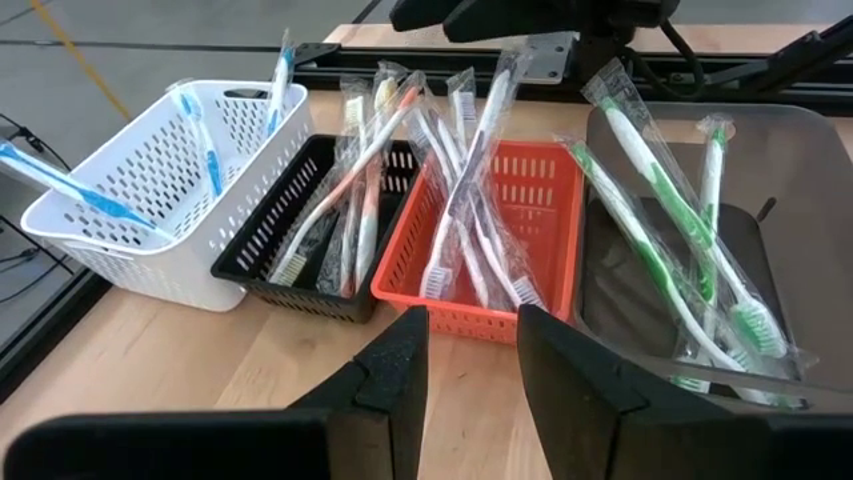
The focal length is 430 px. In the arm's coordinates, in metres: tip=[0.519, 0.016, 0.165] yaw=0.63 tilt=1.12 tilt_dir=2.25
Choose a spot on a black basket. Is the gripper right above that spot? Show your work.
Black basket: pixel (244, 262)
Spot straight below the gripper: below the image
Offset right in the image ≈ -0.155 m
Offset up in the image ≈ 0.142 m
Image right, in the arm's axes = (cos(yaw), sin(yaw)) = (cos(0.63), sin(0.63)) = (0.808, 0.589)
Image up, in the arm's axes = (-sin(yaw), cos(yaw)) = (-0.589, 0.808)
Move = offset right · image right + offset up · image up = -0.155 · (0.808, 0.589) + 0.142 · (-0.589, 0.808) = (-0.209, 0.023) m
Target = tip + move = (0.519, 0.016) + (-0.209, 0.023) = (0.310, 0.039) m
Distance to move = √((-0.209)² + 0.023²) = 0.210 m
Lined up (within 0.02 m)? 0.210 ≥ 0.02, so no
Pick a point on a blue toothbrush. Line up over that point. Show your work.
Blue toothbrush: pixel (184, 99)
Spot straight below the gripper: below the image
Offset right in the image ≈ -0.240 m
Offset up in the image ≈ 0.302 m
Image right, in the arm's axes = (cos(yaw), sin(yaw)) = (cos(0.63), sin(0.63)) = (0.808, 0.589)
Image up, in the arm's axes = (-sin(yaw), cos(yaw)) = (-0.589, 0.808)
Move = offset right · image right + offset up · image up = -0.240 · (0.808, 0.589) + 0.302 · (-0.589, 0.808) = (-0.372, 0.103) m
Target = tip + move = (0.519, 0.016) + (-0.372, 0.103) = (0.147, 0.119) m
Distance to move = √((-0.372)² + 0.103²) = 0.386 m
Lined up to begin with (within 0.02 m)? 0.386 ≥ 0.02, so no
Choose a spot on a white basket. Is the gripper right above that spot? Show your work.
White basket: pixel (143, 168)
Spot straight below the gripper: below the image
Offset right in the image ≈ -0.273 m
Offset up in the image ≈ 0.246 m
Image right, in the arm's axes = (cos(yaw), sin(yaw)) = (cos(0.63), sin(0.63)) = (0.808, 0.589)
Image up, in the arm's axes = (-sin(yaw), cos(yaw)) = (-0.589, 0.808)
Move = offset right · image right + offset up · image up = -0.273 · (0.808, 0.589) + 0.246 · (-0.589, 0.808) = (-0.365, 0.038) m
Target = tip + move = (0.519, 0.016) + (-0.365, 0.038) = (0.154, 0.054) m
Distance to move = √((-0.365)² + 0.038²) = 0.367 m
Lined up (within 0.02 m)? 0.367 ≥ 0.02, so no
